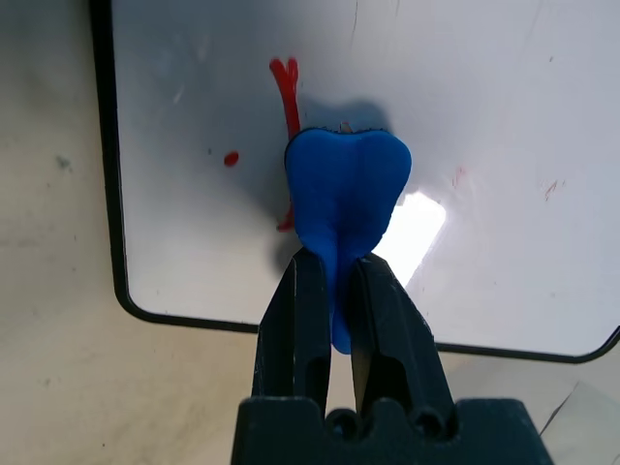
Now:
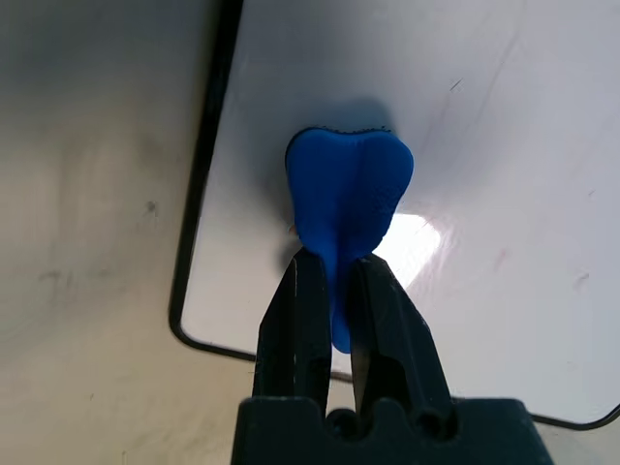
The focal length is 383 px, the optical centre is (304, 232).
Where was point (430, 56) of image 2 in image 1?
out of view
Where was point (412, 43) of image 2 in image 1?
out of view
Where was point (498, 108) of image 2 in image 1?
out of view
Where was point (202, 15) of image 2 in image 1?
out of view
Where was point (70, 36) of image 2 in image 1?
out of view
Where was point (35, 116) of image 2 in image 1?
out of view
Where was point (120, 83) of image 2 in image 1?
out of view
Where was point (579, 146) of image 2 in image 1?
out of view
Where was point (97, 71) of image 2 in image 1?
out of view
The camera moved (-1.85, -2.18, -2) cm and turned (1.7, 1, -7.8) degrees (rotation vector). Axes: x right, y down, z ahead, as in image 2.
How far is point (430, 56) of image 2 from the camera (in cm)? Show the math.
In image 1: out of view, so can't triangulate
Depth ≈ 11.0 cm
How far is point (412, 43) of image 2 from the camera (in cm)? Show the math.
In image 1: out of view, so can't triangulate
Depth ≈ 10.8 cm
